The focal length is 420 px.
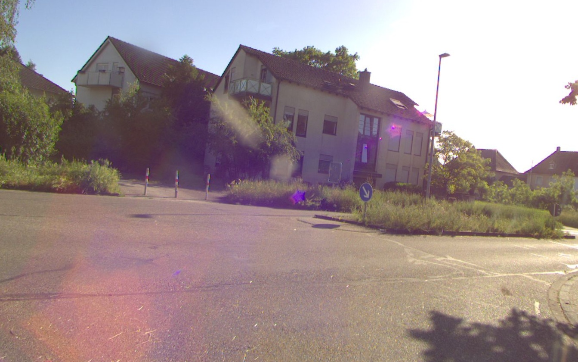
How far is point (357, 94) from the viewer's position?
32.9 meters

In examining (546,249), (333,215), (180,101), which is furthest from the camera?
(180,101)

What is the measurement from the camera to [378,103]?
32720mm

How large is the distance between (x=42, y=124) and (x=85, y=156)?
9.94 meters

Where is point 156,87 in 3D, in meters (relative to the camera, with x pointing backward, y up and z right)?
(-38.94, 8.02, -11.58)

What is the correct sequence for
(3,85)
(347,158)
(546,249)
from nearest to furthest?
1. (546,249)
2. (3,85)
3. (347,158)

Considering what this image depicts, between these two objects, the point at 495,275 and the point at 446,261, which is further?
the point at 446,261

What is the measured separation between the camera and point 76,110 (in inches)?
1191

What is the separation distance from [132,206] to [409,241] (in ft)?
25.4

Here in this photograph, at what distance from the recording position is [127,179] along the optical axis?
65.5ft

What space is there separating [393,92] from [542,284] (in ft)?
108

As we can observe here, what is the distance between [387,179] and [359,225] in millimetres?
19885

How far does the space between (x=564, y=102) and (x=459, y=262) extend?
6315mm

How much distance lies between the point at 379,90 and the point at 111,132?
73.2 ft

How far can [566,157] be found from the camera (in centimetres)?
7062

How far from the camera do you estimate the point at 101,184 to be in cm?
1450

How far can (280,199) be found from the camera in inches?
702

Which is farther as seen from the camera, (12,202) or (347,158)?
(347,158)

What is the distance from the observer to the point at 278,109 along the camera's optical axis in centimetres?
2879

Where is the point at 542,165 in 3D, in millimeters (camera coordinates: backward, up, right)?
(-72557, 2723, 45755)

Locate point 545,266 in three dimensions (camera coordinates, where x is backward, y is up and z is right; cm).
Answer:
(-1008, -206, 641)

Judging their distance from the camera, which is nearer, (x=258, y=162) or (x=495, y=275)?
(x=495, y=275)

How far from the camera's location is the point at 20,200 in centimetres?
1126
